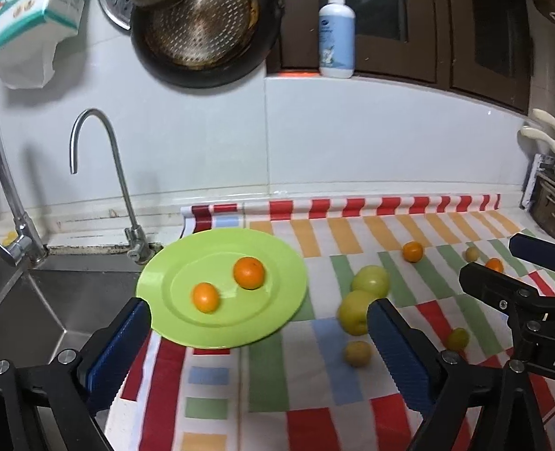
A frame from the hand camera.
Check whether the distance from the camera to the spot at pixel 325,209 exceeds 10 in.
Answer:
yep
please estimate depth for the spot at pixel 163,425
Report lengths in inches. A rough figure will do.
Answer:
7 in
Tell me the distance from the viewpoint to the spot at pixel 222,339. Report lengths in inches. A rough figure will do.
Answer:
10 in
Find the distance between the spot at pixel 170,428 and the camera. Report lengths in inches. A rough figure will do.
Answer:
7 in
Next: the spot at pixel 157,27 or the spot at pixel 314,134, which is closer to the camera?
Answer:
the spot at pixel 157,27
How far would I have to move to get from the spot at pixel 314,134 to the spot at pixel 163,425 in a straight line, in inches? A rough figure will do.
Answer:
18 in
